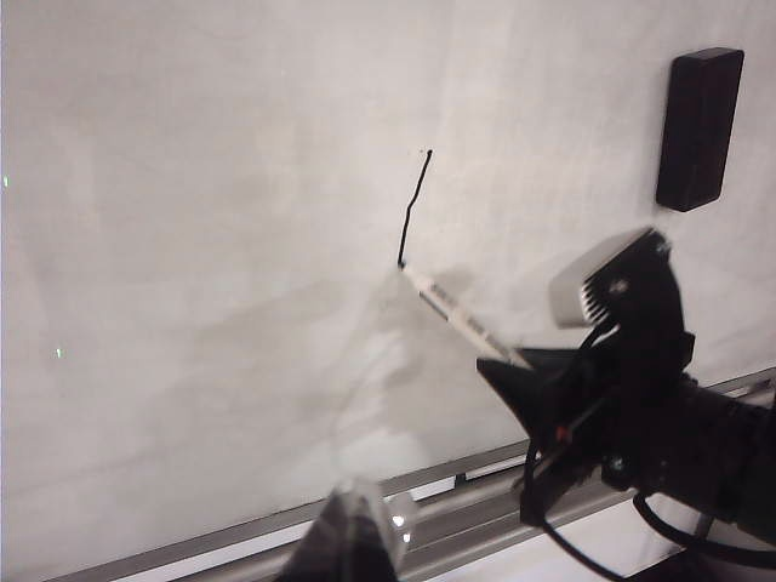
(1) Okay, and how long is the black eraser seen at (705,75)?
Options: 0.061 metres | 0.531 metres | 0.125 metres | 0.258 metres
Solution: 0.125 metres
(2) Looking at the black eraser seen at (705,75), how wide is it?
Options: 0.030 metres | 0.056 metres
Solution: 0.056 metres
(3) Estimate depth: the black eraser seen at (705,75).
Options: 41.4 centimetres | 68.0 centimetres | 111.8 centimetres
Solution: 41.4 centimetres
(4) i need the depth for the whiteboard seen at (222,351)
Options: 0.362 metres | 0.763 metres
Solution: 0.362 metres
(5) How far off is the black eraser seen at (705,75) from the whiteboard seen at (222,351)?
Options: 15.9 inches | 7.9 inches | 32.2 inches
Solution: 15.9 inches
